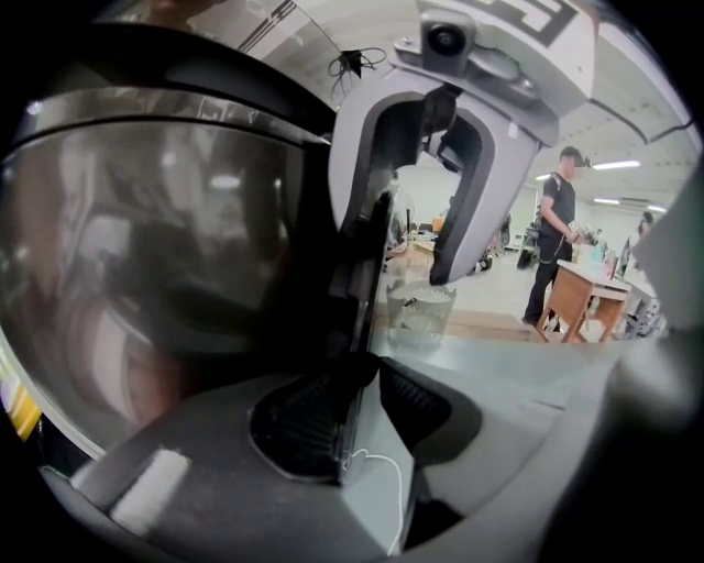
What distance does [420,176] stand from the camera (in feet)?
15.217

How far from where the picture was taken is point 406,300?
3.099ft

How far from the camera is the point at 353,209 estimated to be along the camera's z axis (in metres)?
0.090

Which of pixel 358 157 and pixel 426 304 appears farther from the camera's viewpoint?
pixel 426 304

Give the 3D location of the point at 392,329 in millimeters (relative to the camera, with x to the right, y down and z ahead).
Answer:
(232, 310, 995)

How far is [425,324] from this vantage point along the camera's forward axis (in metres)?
0.944

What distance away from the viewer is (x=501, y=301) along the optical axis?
1650 millimetres

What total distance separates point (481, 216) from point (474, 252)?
1.9cm

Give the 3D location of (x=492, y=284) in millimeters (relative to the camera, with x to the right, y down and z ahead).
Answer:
(2097, 70, 2114)

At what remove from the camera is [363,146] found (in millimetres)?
80

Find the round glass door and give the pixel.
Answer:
(165, 254)

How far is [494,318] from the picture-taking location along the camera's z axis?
121.1cm

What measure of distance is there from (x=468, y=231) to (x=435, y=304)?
942 mm

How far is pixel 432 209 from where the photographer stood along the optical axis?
4.878 meters

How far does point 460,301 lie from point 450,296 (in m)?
0.978

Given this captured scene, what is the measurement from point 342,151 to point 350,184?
22mm
